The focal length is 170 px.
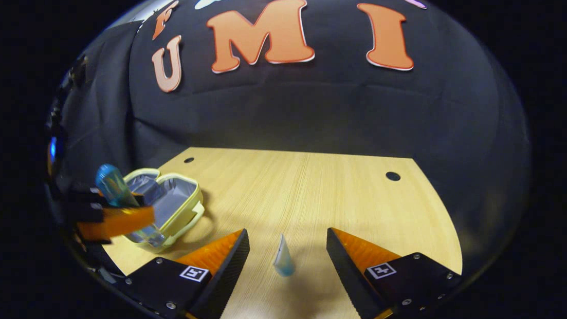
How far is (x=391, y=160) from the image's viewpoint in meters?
0.525

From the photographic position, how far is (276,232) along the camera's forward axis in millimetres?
327

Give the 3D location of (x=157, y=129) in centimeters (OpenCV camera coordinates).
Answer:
(-75.0, -20.8, 75.5)

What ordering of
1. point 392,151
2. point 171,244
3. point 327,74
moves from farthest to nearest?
point 392,151 > point 327,74 > point 171,244

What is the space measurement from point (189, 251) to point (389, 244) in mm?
441

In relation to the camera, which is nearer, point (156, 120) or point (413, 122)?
point (413, 122)

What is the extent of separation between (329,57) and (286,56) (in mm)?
129

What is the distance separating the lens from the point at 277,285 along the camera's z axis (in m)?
0.208

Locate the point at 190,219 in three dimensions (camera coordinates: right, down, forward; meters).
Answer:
(-0.243, 0.176, 0.358)

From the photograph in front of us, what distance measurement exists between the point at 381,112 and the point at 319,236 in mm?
452

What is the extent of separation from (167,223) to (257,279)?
237 mm

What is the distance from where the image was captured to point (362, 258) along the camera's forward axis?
0.085m

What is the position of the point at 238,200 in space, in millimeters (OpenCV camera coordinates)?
(-125, 128, 437)

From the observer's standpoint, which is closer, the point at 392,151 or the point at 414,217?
the point at 414,217

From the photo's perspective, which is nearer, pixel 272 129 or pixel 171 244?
pixel 171 244

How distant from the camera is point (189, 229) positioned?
0.338m

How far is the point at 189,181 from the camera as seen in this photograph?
0.427 m

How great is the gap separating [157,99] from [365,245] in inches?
38.47

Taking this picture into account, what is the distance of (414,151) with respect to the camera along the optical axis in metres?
0.489

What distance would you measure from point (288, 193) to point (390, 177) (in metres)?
0.329

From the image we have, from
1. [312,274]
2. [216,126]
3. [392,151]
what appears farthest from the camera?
[216,126]

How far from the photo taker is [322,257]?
0.258 m

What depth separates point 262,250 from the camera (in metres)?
0.286
